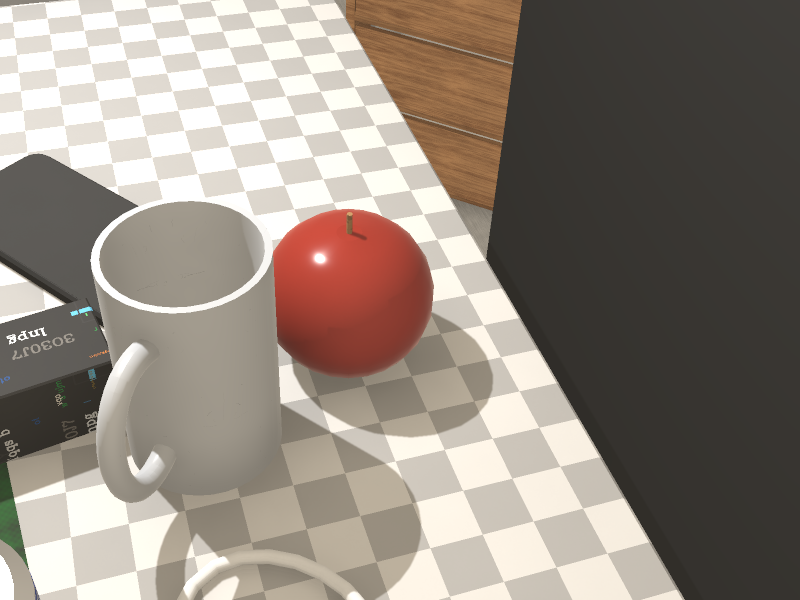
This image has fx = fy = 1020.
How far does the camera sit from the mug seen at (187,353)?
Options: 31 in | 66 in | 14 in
14 in
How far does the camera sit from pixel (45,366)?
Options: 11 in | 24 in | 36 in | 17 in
17 in
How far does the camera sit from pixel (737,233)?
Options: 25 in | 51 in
25 in
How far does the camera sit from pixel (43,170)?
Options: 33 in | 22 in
22 in
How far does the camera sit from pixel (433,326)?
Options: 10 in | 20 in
20 in
